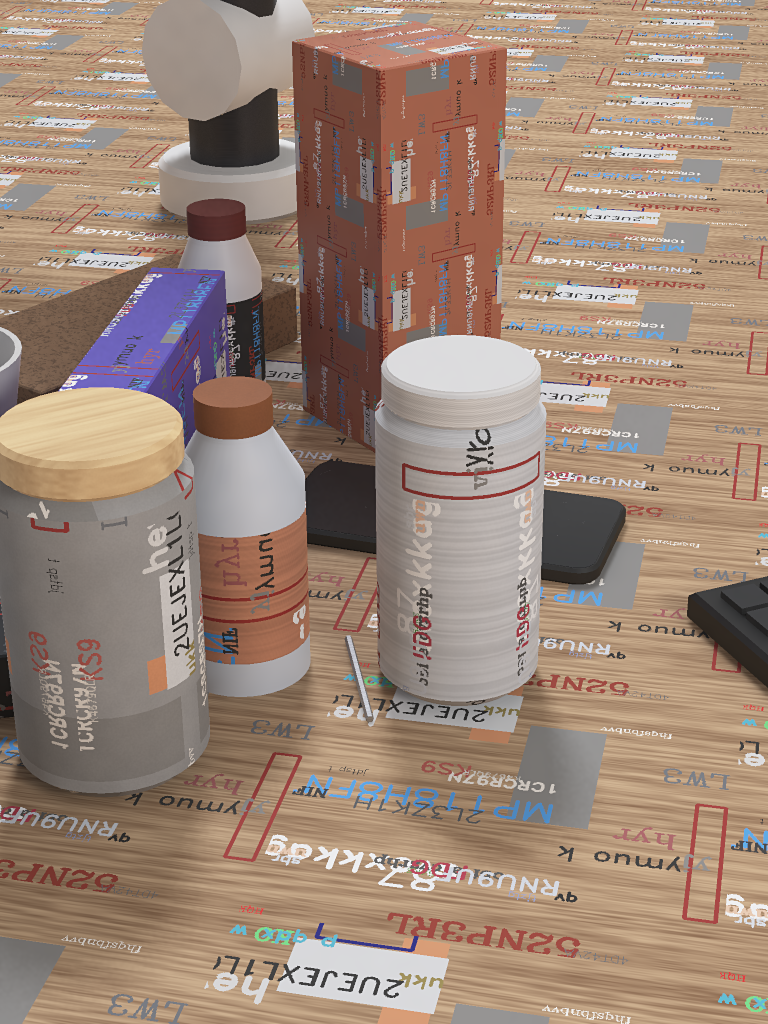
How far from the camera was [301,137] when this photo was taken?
2.947ft

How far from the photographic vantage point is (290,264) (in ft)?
3.86

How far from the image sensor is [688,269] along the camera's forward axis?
116.3cm

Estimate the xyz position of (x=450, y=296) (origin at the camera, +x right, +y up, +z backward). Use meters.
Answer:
(0.033, 0.106, -0.901)

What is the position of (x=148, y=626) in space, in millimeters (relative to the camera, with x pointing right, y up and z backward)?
(-81, -40, -631)

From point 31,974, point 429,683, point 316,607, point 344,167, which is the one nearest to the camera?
point 31,974

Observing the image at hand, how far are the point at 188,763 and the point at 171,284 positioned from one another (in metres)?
0.29

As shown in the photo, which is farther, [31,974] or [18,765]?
[18,765]

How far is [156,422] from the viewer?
62.8 centimetres

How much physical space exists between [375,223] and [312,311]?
8.4 centimetres

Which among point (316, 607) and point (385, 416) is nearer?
point (385, 416)

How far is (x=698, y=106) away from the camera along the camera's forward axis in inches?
59.87

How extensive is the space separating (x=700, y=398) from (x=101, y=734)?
453 millimetres

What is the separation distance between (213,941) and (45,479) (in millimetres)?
160

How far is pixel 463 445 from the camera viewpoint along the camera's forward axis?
2.159 ft

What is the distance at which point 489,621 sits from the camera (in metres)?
0.69

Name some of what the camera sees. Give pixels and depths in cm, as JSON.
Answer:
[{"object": "bottle", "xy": [249, 541], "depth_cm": 69.1}]

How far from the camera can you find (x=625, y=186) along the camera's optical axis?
132.3cm
